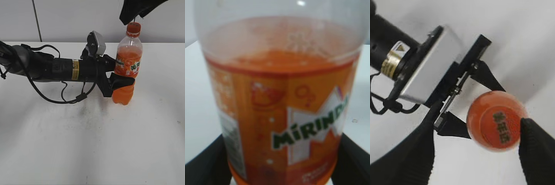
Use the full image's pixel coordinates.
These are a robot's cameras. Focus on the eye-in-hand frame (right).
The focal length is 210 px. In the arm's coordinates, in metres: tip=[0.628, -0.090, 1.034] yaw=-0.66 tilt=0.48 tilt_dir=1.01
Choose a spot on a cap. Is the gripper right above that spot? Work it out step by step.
Cap: pixel (499, 121)
Where the gripper would land: (479, 129)
Error right in the picture: about 0.014 m
Error up in the picture: about 0.006 m
Picture right, in the arm's axes = (cos(yaw), sin(yaw)) = (cos(-0.66), sin(-0.66)) = (0.790, -0.613)
Picture up, in the arm's axes = (-sin(yaw), cos(yaw)) = (0.613, 0.790)
Move = error right * picture right + error up * picture up = 0.014 * (0.790, -0.613) + 0.006 * (0.613, 0.790) = (0.015, -0.004) m
Goal = tip + move = (0.628, -0.090) + (0.015, -0.004) = (0.643, -0.094) m
Distance to move = sqrt(0.015^2 + (-0.004)^2) = 0.016 m
Lined up (within 0.02 m)? 0.016 < 0.02, so yes
